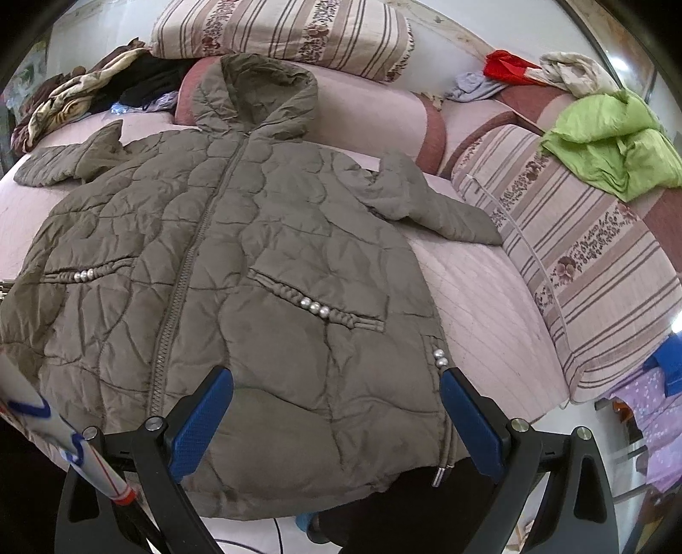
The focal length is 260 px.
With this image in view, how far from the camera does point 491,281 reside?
0.444 meters

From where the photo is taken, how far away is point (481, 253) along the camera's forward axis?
501 mm

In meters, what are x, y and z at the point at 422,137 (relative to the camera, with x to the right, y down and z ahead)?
(0.257, -0.471, 0.657)

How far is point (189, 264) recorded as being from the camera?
0.737 feet

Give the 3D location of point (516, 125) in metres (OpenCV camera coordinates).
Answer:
(0.576, -0.542, 0.557)

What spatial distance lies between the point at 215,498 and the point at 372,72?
912 millimetres

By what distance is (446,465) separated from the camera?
0.561 feet

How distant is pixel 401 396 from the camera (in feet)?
0.643

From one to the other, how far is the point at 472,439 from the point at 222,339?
175 millimetres

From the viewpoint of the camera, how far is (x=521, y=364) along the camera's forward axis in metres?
0.326

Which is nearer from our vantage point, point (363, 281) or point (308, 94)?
point (363, 281)

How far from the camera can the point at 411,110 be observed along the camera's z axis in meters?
0.618

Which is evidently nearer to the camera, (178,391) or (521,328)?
(178,391)

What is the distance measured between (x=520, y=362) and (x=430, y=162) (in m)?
0.651

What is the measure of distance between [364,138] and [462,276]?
0.485m

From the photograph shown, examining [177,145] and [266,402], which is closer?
[266,402]

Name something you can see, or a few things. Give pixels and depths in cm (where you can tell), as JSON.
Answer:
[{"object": "quilted coat", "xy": [256, 239], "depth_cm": 26.9}, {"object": "crumpled garment", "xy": [614, 141]}]

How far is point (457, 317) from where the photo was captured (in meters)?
0.342
